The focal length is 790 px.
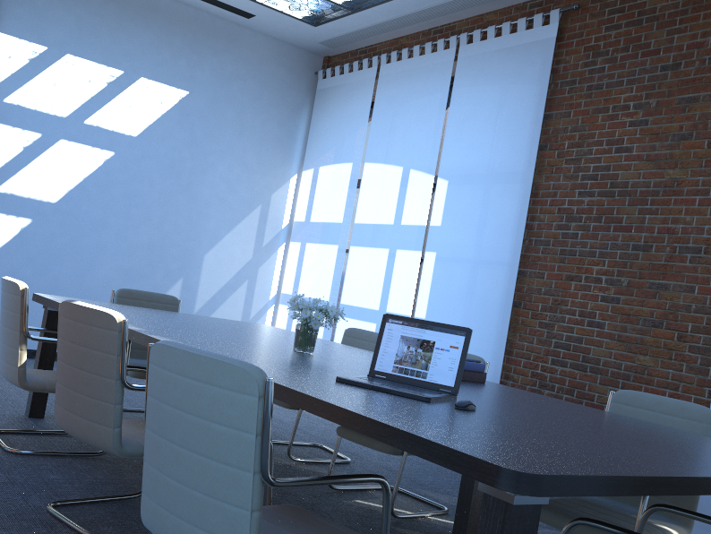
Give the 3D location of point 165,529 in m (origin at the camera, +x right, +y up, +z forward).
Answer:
(-0.52, -0.72, 2.20)

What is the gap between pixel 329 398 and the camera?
2453 millimetres

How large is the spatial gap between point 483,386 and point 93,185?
5.71 meters

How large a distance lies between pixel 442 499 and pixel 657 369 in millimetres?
1752

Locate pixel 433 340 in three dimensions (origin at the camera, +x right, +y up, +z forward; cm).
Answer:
(31, -29, 313)

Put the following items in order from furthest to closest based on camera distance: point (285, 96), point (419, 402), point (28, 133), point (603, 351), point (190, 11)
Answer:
point (285, 96), point (190, 11), point (28, 133), point (603, 351), point (419, 402)

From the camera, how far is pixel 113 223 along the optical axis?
27.7 ft

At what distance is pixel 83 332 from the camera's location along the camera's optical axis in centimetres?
326

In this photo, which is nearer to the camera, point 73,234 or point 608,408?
point 608,408

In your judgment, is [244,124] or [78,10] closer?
[78,10]

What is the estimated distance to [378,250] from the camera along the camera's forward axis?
8.06 meters

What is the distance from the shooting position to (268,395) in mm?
1947

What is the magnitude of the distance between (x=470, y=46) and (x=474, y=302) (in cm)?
244

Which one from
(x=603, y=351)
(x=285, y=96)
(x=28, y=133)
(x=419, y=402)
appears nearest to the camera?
(x=419, y=402)

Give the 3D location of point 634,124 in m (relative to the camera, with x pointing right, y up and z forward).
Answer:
(2.07, 1.05, 5.84)

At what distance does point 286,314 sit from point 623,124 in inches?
185

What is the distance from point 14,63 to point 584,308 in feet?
19.1

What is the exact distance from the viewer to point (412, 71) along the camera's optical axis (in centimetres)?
809

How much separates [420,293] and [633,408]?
378 centimetres

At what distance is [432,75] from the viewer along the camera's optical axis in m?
7.81

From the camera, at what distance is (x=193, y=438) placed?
6.89ft

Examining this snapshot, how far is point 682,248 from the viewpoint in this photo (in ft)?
17.6

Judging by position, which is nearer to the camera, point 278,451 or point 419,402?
point 419,402
